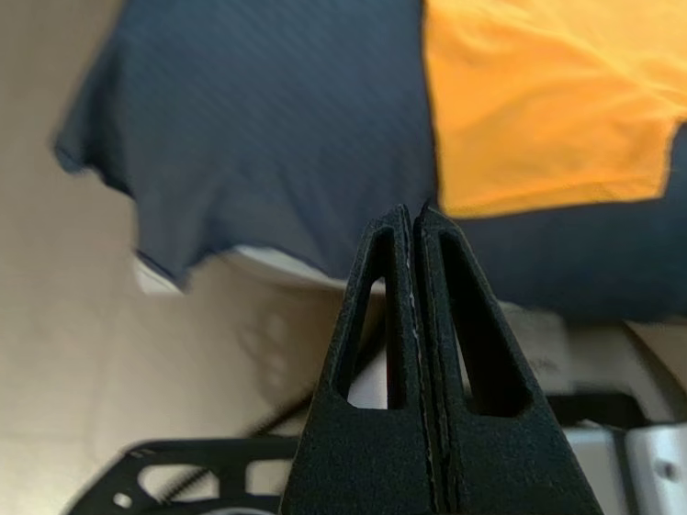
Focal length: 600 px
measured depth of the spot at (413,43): 372 millimetres.
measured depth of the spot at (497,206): 427 millimetres.
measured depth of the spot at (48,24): 923 millimetres.
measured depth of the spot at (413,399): 83 millimetres.
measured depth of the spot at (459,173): 403 millimetres.
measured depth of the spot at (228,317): 832 millimetres.
